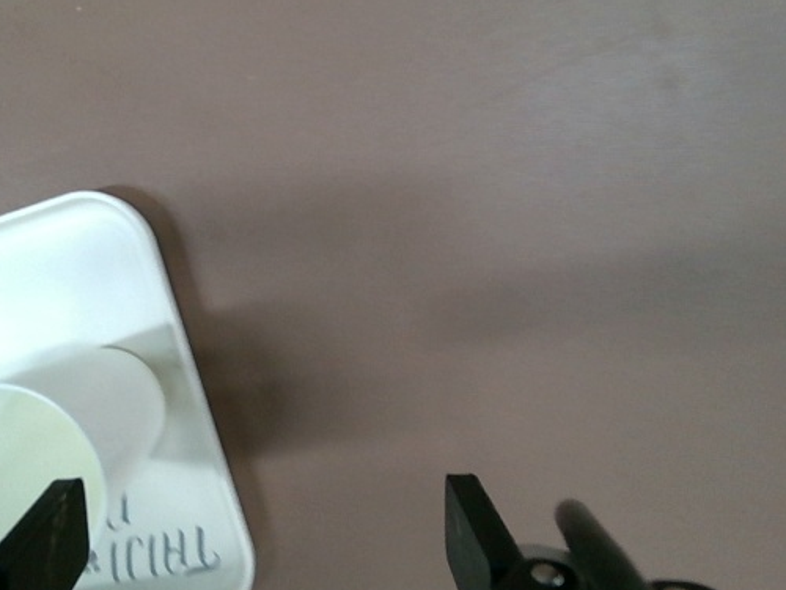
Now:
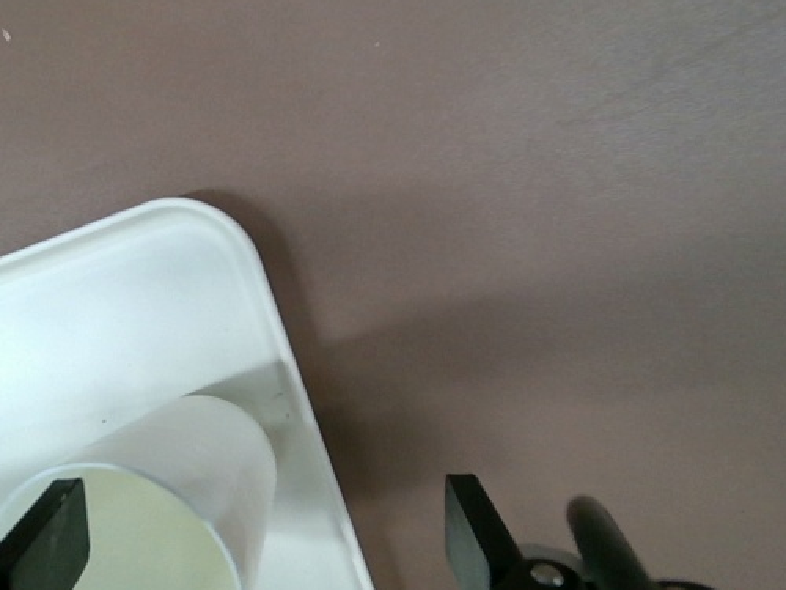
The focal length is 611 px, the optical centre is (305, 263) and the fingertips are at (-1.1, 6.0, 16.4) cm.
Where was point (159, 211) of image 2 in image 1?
[78, 201]
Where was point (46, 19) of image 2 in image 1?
out of view
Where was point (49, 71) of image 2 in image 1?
out of view
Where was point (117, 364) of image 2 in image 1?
[43, 321]
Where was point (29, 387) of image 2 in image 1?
out of view
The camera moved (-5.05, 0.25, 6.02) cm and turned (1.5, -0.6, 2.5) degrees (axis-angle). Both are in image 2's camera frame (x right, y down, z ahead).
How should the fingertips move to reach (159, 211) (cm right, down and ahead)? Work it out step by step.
Same point in image 1: (78, 201)
Lens distortion: small
With the camera's turn undone = (78, 201) rotated by (-1.5, 0.6, -2.5) degrees = (84, 227)
Parallax in x = 84 − 159 = -75 px
Pixels from centre = 84 − 305 = -221 px
Depth = (focal length × move right − pixels from centre × move ahead) ÷ parallax = (611 × (-5.05) − (-221) × 6.02) ÷ (-75) = (-3085.55 − (-1330.42)) ÷ (-75) = -1755.13 ÷ (-75) = 23.4 cm
Right of the camera = (x − centre x) × depth ÷ focal length = (159 − 305) × 23.4 ÷ 611 = -5.6 cm
Down from the camera = (y − centre y) × depth ÷ focal length = (211 − 263) × 23.4 ÷ 611 = -2.0 cm
Offset = (right, down, depth) − fingertips = (-5.6, -2.0, 23.4) − (-1.1, 6.0, 16.4) = (-4.5, -8.0, 7.0) cm
Would the fingertips close on that exact spot? no
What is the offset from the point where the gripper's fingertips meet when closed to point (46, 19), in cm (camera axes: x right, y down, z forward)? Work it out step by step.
Same point in image 1: out of view, so can't triangulate
Estimated depth ≈ 23.5 cm
Right of the camera ≈ -10.1 cm
Down from the camera ≈ -9.5 cm
Offset = (right, down, depth) − fingertips = (-10.1, -9.5, 23.5) − (-1.1, 6.0, 16.4) = (-9.0, -15.5, 7.1) cm
Would the fingertips close on that exact spot? no
